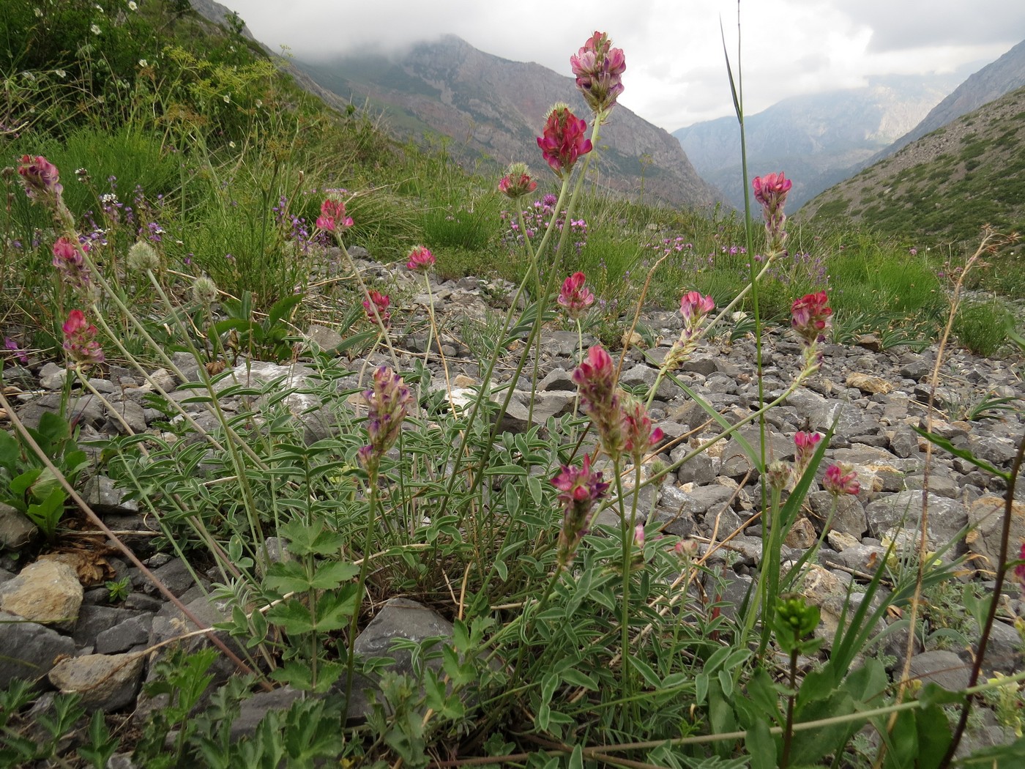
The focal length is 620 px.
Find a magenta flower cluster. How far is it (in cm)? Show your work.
Location: (613, 408)
Edge pixels: (584, 358), (642, 458)
Apparent size = √((642 − 584)² + (458 − 358)²) = 116 px
Actual size ≈ 6.4 cm
Depth = focal length × actual size ÷ apparent size = 620 × 6.4 ÷ 116 = 34.2 cm
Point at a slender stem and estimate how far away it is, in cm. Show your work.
Location: (362, 578)
Edge pixels: (345, 710), (376, 458)
Apparent size = √((376 − 345)² + (710 − 458)²) = 254 px
Actual size ≈ 14.5 cm
Depth = focal length × actual size ÷ apparent size = 620 × 14.5 ÷ 254 = 35.4 cm
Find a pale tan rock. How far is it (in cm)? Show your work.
Location: (99, 679)
Edge pixels: (49, 679), (140, 679)
Apparent size = 140 − 49 = 91 px
Actual size ≈ 6.3 cm
Depth = focal length × actual size ÷ apparent size = 620 × 6.3 ÷ 91 = 42.9 cm
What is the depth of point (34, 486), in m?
0.53
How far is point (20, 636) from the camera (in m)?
0.44
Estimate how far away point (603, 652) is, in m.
0.46
